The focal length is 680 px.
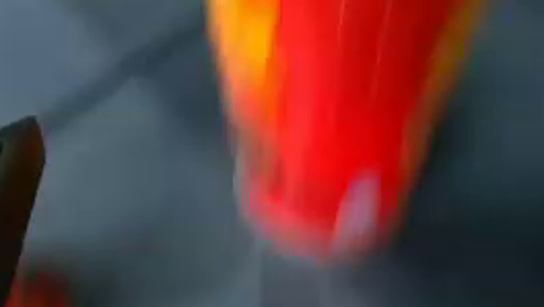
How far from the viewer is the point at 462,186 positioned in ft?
0.839

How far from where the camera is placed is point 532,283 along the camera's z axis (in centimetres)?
23.9

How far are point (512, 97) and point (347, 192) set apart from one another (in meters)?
0.112

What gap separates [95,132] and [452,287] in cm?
14.9

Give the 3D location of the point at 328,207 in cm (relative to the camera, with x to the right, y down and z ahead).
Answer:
(1.7, 1.6, 20.4)

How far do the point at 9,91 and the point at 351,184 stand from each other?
165mm

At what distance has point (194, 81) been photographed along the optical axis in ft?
0.923

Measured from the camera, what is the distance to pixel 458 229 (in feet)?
0.814

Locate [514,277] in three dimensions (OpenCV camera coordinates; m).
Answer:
(0.085, 0.044, 0.240)

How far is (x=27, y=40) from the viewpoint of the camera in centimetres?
29.4

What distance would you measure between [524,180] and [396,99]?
123mm

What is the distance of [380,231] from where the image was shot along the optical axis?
249mm

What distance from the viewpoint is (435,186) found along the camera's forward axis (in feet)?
0.840

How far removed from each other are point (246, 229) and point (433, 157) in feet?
0.253

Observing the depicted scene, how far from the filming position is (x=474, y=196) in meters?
0.253

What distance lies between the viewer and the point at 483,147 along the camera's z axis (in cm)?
26.2

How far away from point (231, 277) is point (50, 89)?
0.113 m

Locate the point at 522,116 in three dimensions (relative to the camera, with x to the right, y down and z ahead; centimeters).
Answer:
(9.8, -1.4, 26.8)
